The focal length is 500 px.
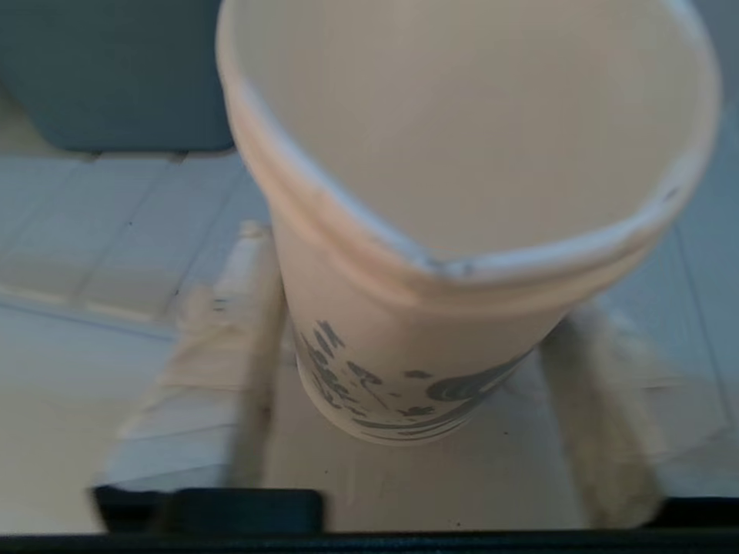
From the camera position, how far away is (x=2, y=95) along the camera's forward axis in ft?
0.651

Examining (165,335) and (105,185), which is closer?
(165,335)

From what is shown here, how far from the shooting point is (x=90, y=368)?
0.143 m

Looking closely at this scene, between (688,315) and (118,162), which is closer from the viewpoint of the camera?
(688,315)

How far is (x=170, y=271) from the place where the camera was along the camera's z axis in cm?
16.5

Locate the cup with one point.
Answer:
(453, 193)

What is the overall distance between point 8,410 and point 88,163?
0.103 m

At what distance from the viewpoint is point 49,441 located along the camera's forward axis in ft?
0.428

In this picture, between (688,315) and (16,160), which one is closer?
(688,315)

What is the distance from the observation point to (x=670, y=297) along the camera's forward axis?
0.162m

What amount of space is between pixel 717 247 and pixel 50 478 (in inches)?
8.47

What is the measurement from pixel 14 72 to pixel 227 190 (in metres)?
0.085

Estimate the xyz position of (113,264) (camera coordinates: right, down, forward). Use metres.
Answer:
(-0.086, -0.004, 0.166)

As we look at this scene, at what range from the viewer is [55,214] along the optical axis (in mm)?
179

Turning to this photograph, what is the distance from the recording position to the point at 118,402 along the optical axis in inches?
5.41

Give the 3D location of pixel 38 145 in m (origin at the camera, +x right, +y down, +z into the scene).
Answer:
(-0.135, -0.054, 0.201)

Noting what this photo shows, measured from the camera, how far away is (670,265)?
16.9 cm

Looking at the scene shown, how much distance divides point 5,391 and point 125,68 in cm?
11.3
